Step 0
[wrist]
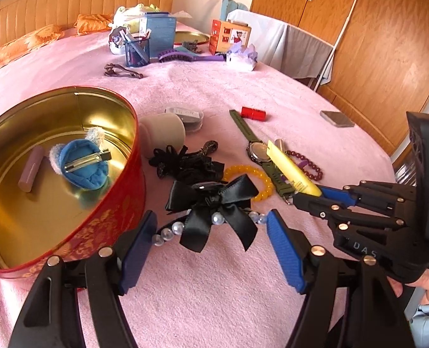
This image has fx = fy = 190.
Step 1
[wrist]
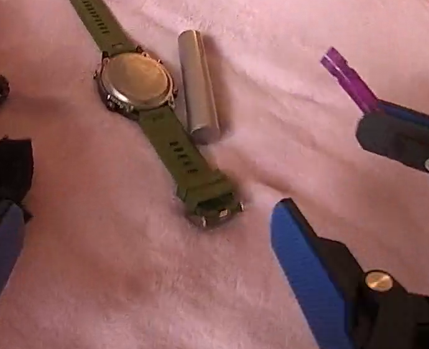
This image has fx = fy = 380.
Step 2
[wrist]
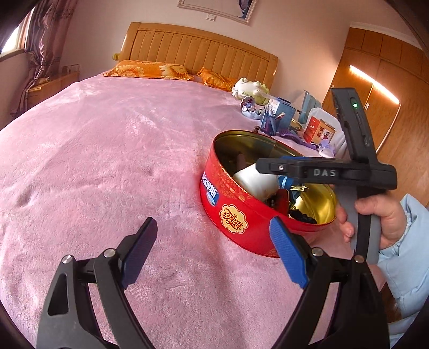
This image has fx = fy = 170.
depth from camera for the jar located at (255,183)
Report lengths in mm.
223
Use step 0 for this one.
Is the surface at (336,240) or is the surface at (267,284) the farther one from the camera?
surface at (267,284)
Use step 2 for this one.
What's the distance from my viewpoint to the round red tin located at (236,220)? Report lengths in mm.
207
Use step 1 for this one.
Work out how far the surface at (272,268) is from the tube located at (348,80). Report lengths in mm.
94
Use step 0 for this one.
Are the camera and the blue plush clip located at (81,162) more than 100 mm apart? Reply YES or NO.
YES
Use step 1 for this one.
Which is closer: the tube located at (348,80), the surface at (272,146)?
tube located at (348,80)
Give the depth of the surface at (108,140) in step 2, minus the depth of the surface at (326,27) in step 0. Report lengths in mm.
-845
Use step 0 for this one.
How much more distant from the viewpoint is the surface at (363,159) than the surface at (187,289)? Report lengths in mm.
222
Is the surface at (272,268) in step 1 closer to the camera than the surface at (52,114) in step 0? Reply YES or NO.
YES
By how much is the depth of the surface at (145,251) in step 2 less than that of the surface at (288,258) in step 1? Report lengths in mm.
24
